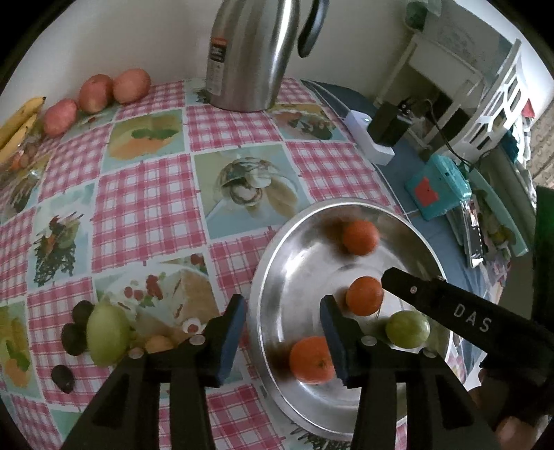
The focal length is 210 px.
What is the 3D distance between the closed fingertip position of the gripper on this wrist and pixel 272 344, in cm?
4.6

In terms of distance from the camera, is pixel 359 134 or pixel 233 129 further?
pixel 359 134

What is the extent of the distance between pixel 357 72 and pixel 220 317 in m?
0.62

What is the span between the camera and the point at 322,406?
0.14m

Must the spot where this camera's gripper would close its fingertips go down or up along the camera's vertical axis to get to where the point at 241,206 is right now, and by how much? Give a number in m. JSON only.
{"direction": "up", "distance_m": 0.072}

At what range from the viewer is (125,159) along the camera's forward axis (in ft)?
0.64

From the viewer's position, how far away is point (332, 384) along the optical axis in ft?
0.51

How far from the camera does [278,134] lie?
0.27 meters

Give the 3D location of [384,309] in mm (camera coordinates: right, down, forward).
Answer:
(110, 70, 199)

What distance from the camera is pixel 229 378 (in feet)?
0.46

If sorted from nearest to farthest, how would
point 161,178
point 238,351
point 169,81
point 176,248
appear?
point 238,351 < point 176,248 < point 161,178 < point 169,81

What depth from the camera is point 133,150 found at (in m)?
0.20

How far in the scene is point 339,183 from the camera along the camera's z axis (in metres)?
0.26

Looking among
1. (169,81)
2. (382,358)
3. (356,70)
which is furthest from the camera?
(356,70)

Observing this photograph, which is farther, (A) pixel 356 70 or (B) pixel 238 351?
(A) pixel 356 70

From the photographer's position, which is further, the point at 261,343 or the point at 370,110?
the point at 370,110

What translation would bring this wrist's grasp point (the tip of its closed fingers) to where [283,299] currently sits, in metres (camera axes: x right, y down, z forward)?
(0.003, 0.013, 0.045)

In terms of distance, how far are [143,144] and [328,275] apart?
0.27 m

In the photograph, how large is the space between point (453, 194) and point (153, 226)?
1.220ft

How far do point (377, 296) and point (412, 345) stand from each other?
0.214 ft

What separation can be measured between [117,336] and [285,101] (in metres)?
0.41

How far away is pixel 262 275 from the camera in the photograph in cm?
15.0

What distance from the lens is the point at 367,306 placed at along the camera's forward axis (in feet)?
0.56

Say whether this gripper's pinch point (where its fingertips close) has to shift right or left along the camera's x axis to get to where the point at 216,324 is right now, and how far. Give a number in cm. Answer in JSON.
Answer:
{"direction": "left", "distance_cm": 2.9}

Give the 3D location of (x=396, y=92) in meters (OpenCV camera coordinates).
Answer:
(0.338, -0.441, 0.432)

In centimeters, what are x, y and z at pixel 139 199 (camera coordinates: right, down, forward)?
(-14.6, -4.6, 18.2)

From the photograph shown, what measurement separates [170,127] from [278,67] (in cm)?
17.7
